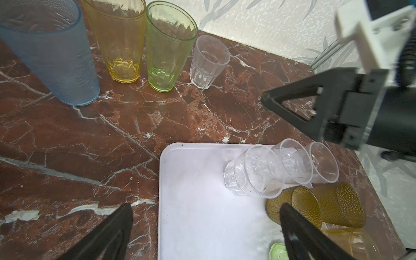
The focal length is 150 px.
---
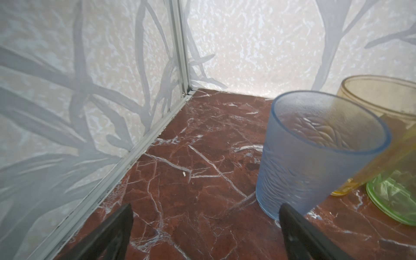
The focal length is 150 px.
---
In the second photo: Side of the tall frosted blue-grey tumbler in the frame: right.
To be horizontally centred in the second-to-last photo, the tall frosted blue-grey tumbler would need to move right.
